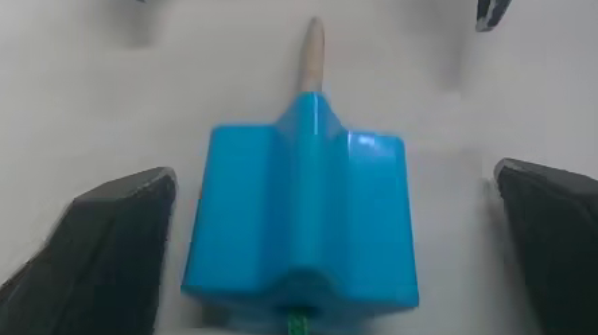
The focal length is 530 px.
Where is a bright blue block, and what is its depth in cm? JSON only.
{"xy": [305, 214], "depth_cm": 7.4}
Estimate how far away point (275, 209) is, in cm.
7.9
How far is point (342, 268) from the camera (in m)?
0.07
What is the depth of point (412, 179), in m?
0.10
